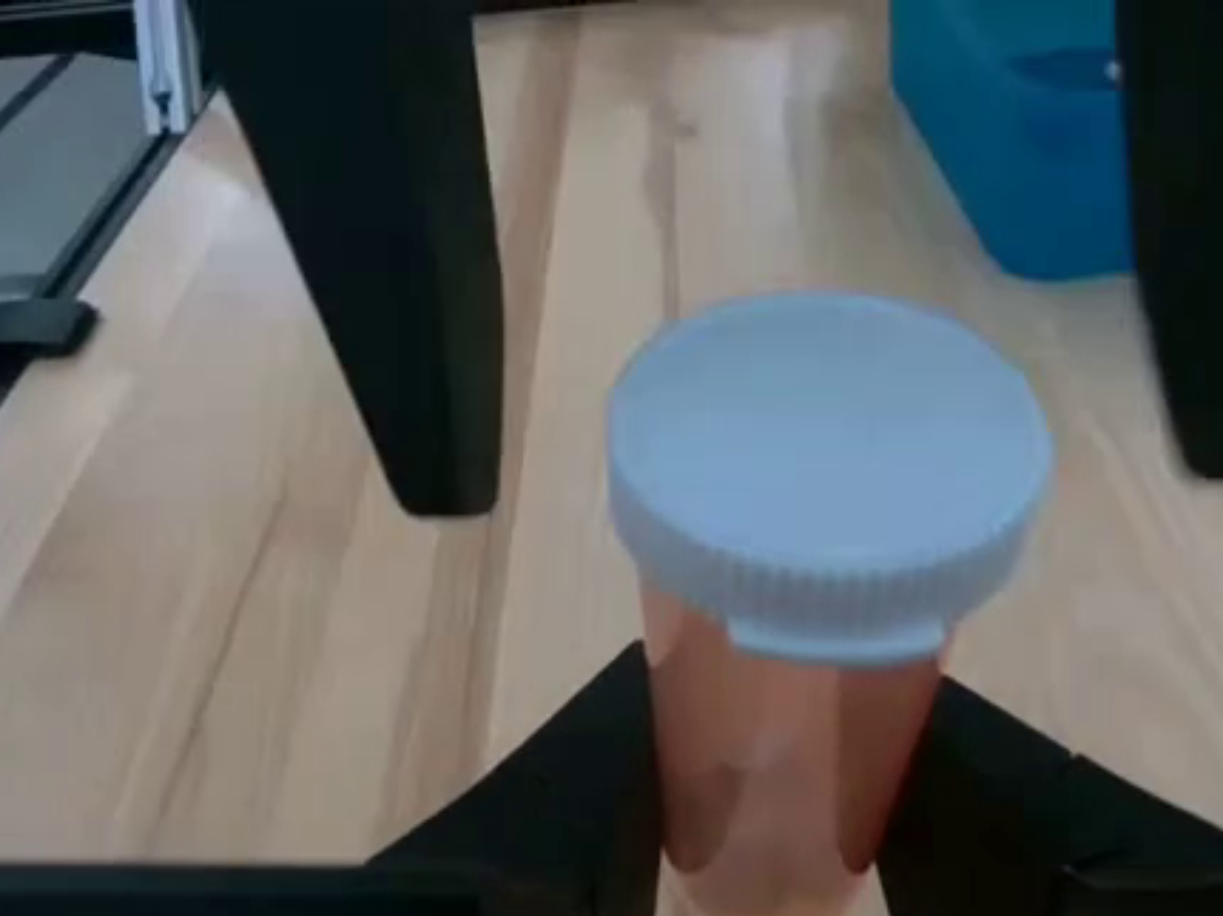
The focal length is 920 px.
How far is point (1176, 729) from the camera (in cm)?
19.9
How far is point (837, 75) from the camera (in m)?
0.417
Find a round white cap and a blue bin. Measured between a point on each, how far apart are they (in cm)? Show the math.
Round white cap: pixel (834, 439), depth ≈ 5.4 cm
Blue bin: pixel (1048, 129), depth ≈ 26.2 cm
Difference across the image ≈ 14.6 cm
Depth difference = 26.2 - 5.4 = 20.8 cm
Total distance = sqrt(difference across the image^2 + depth difference^2) = sqrt(14.6^2 + 20.8^2) = 25.4 cm
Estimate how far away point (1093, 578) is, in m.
0.227
